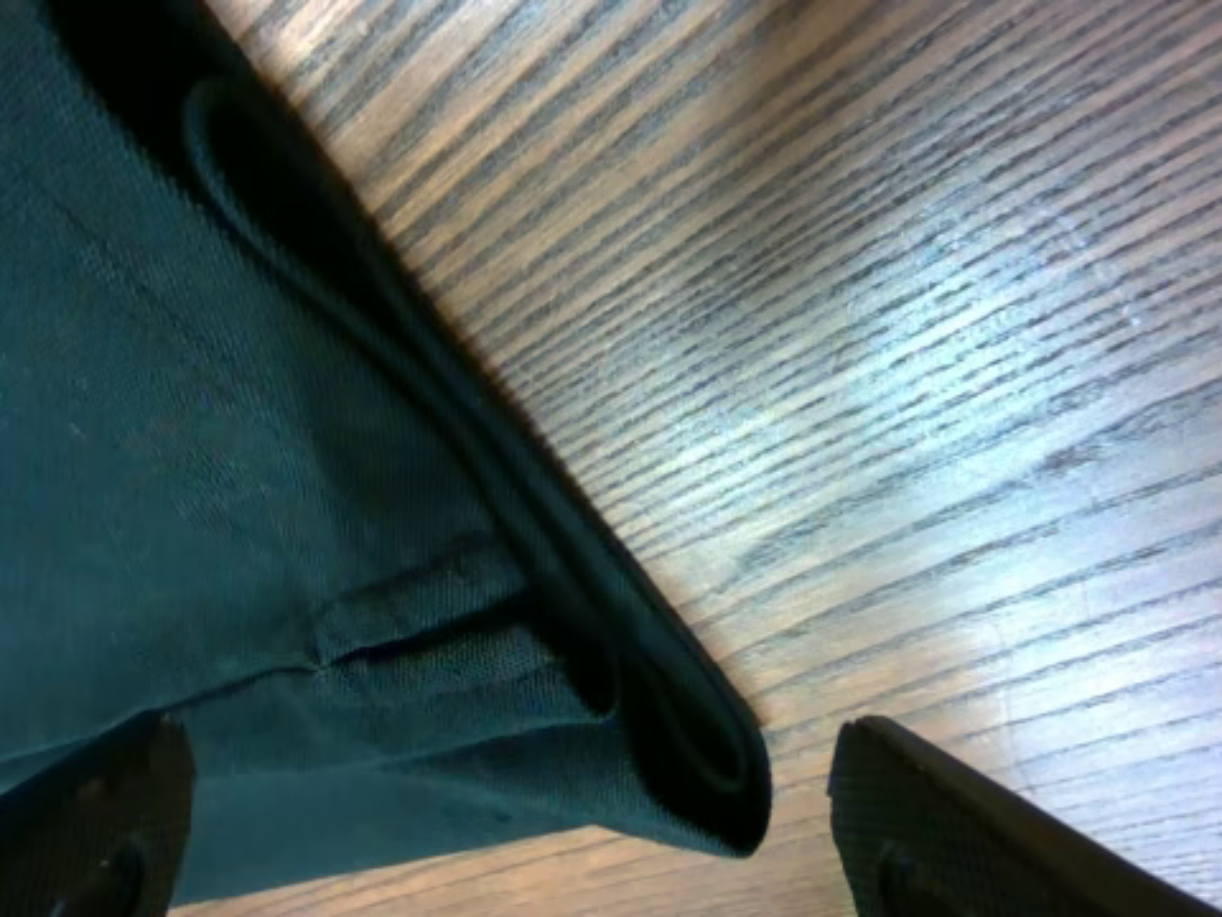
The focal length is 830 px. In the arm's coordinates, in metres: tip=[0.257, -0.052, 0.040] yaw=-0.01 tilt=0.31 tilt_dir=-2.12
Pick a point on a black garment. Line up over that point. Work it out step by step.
Black garment: at (123, 469)
Spot straight below the gripper: (559, 483)
Gap right in the picture ≈ -0.075 m
Gap up in the picture ≈ -0.006 m
Picture right, in the arm's axes = (cos(yaw), sin(yaw)) = (cos(-0.01), sin(-0.01)) = (1.000, -0.010)
Picture up, in the arm's axes = (-sin(yaw), cos(yaw)) = (0.010, 1.000)
Move = gap right · picture right + gap up · picture up = -0.075 · (1.000, -0.010) + (-0.006) · (0.010, 1.000) = (-0.075, -0.005) m
New position = tip + move = (0.257, -0.052) + (-0.075, -0.005) = (0.182, -0.057) m
Length of the move = √((-0.075)² + (-0.005)²) = 0.075 m
Already lined up (within 0.02 m)? 0.075 ≥ 0.02, so no
